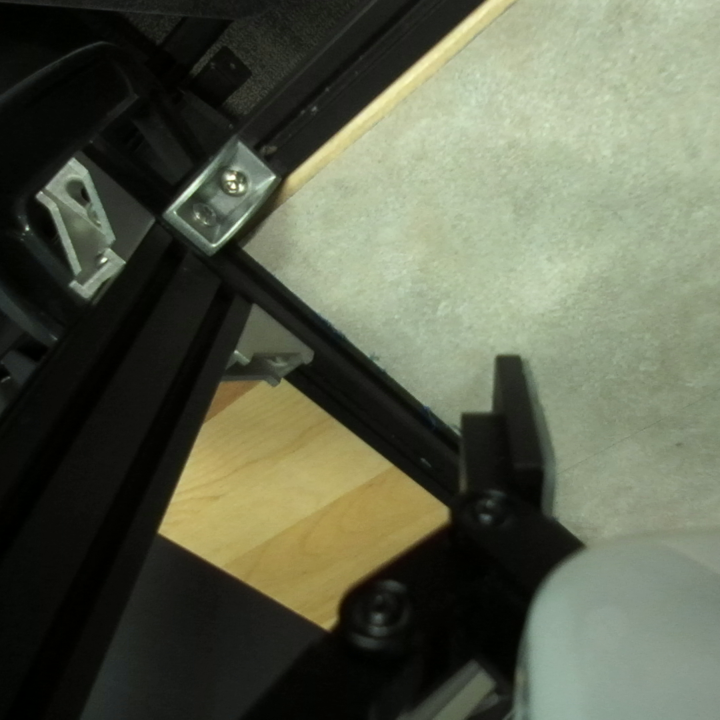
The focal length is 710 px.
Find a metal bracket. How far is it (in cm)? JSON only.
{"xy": [231, 186], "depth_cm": 23.0}
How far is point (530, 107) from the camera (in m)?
0.218
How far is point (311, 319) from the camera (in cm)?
26.3
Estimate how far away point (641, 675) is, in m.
0.067
